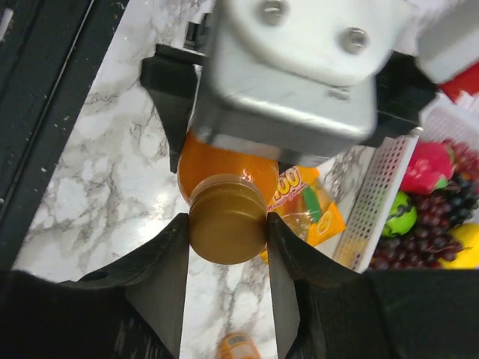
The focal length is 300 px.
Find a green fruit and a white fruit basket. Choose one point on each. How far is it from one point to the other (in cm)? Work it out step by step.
Green fruit: at (403, 213), depth ≈ 45.3 cm
White fruit basket: at (444, 120), depth ≈ 45.4 cm
Offset across the image ≈ 16.1 cm
Depth offset = 45.4 − 45.3 = 0.1 cm
Distance = √(offset across the image² + depth offset²) = √(16.1² + 0.1²) = 16.1 cm
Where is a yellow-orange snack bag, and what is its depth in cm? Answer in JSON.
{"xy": [301, 201], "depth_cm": 40.2}
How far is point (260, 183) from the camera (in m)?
0.168
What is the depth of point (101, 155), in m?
0.383
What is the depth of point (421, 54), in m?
0.065
